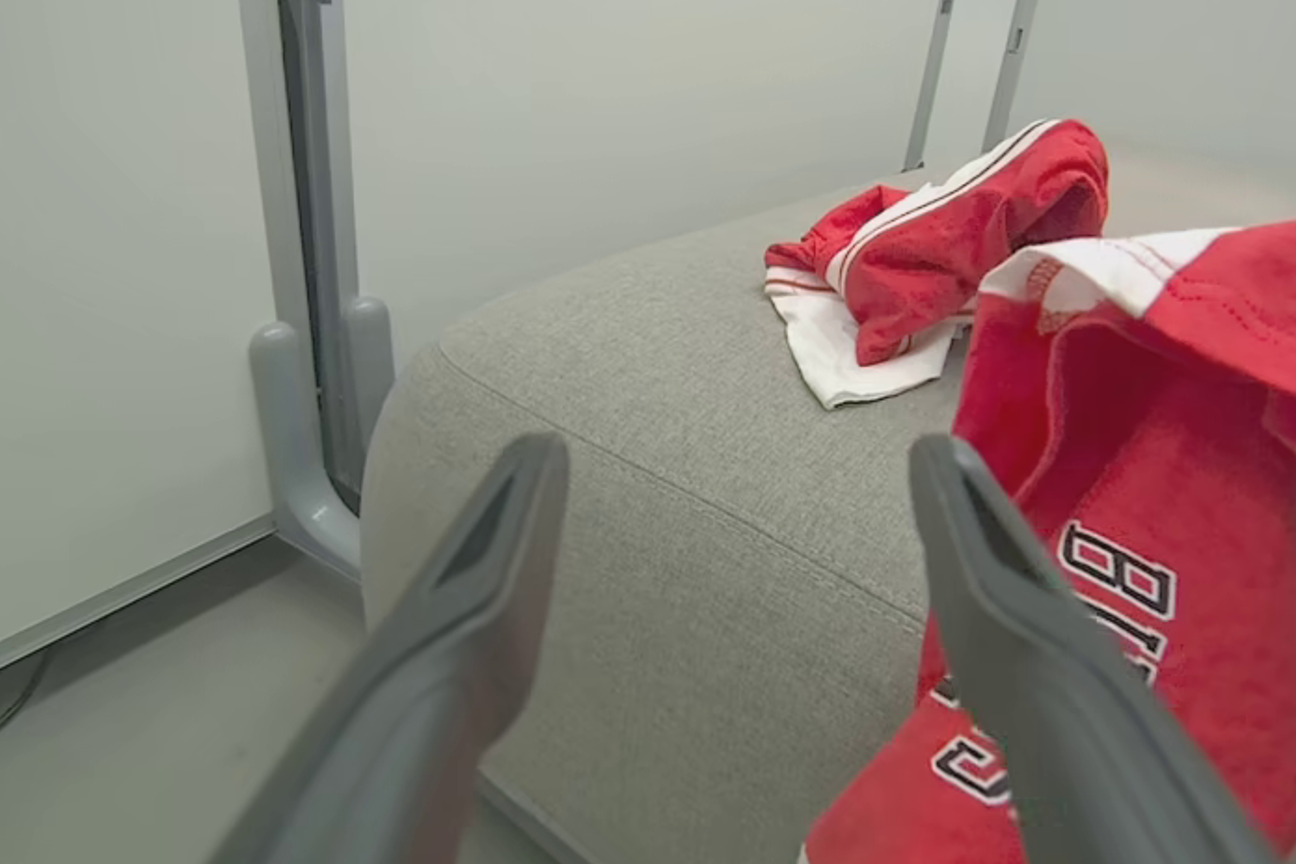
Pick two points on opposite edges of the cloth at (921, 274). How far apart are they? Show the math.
True size ≈ 16.6 cm
Edge pixels: (787, 333), (1105, 195)
Size in pixels = √((1105 − 787)² + (333 − 195)²) = 347 px
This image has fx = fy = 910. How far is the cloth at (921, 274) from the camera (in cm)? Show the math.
Distance from the camera = focal length × true size ÷ size in pixels = 910 × 16.6 ÷ 347 = 43.5 cm
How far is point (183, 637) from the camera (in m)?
0.715
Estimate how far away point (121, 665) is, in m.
0.681
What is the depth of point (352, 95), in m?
0.670
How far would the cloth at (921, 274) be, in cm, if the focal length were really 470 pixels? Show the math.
Distance from the camera = focal length × true size ÷ size in pixels = 470 × 16.6 ÷ 347 = 22.5 cm
